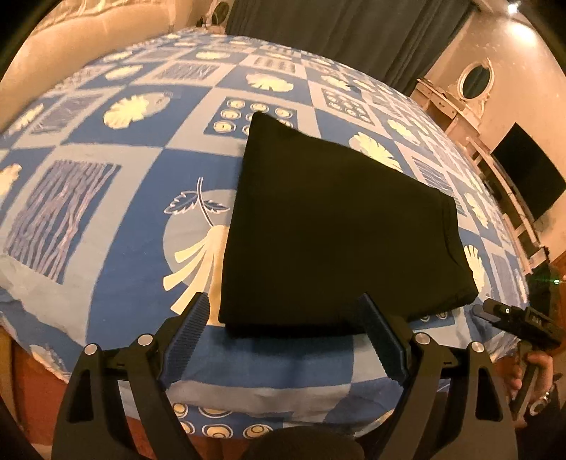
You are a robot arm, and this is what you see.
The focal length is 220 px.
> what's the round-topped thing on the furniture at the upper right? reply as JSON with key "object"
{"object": "mirror"}
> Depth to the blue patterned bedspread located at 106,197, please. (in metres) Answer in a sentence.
The range from the camera to the blue patterned bedspread located at 106,197 is 0.18 metres.
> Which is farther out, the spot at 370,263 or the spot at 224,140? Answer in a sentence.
From the camera's viewpoint, the farther of the spot at 370,263 and the spot at 224,140 is the spot at 224,140.
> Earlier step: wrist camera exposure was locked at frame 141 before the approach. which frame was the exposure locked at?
frame 141
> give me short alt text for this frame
A robot gripper reaches toward a dark folded garment lying on a patterned bed.
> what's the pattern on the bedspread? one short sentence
It has blue and pale patchwork-style blocks with cream flowers and leaves.
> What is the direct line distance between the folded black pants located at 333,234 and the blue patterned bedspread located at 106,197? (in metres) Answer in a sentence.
Going straight from the folded black pants located at 333,234 to the blue patterned bedspread located at 106,197 covers 0.24 metres.
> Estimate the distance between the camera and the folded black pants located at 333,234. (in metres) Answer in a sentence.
The estimated depth of the folded black pants located at 333,234 from the camera is 0.17 metres.
